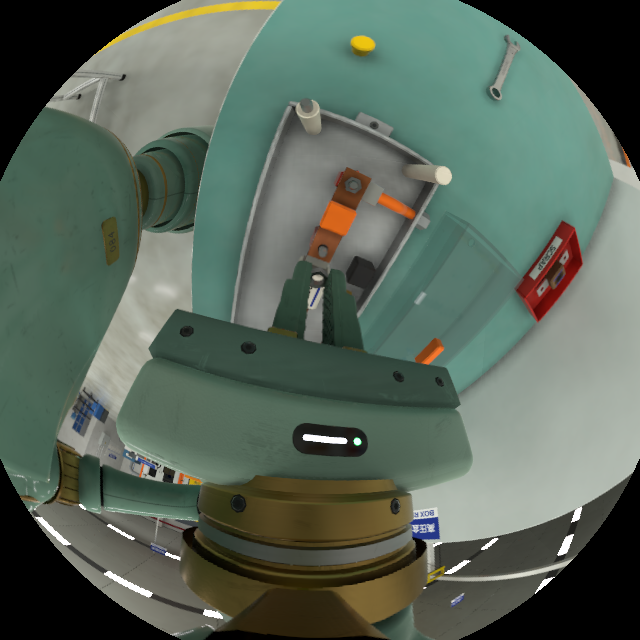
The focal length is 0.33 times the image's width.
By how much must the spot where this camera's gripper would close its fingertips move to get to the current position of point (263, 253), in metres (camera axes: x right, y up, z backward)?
(-0.069, 0.052, -0.098)

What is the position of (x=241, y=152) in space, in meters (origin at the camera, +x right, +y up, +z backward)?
(-0.086, 0.184, -0.168)

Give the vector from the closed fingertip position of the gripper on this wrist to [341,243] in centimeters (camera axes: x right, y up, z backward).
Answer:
(2.7, 6.0, -8.9)

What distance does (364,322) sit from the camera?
0.325m

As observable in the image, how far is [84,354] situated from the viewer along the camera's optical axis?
0.150 metres

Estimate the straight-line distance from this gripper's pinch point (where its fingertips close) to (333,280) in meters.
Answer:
0.022

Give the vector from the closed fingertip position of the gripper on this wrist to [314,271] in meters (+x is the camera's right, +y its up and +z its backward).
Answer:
(-0.002, 0.003, 0.006)

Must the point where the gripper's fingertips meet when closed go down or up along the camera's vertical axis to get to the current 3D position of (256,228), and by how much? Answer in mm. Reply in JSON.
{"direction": "up", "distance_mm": 78}

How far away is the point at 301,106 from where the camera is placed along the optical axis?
8.0 cm

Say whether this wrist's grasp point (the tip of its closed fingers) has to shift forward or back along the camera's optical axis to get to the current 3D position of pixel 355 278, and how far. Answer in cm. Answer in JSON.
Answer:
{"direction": "forward", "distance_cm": 9.3}

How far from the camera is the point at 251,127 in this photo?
14.9 centimetres

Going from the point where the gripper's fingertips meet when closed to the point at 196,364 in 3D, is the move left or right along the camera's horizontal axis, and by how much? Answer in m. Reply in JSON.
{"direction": "left", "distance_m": 0.032}

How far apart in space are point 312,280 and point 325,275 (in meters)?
0.011

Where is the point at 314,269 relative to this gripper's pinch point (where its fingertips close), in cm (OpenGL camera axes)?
(-0.2, 0.5, 0.4)

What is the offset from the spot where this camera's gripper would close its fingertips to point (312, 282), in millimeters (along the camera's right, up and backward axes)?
(-4, -4, 1)

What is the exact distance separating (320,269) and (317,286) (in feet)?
0.042

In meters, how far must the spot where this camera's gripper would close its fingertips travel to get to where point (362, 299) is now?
0.140

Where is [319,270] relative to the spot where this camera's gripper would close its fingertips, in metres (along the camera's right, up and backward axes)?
(0.001, 0.003, 0.007)

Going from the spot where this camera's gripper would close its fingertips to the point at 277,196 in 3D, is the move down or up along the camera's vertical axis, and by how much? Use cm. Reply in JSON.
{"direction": "up", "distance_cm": 10.5}
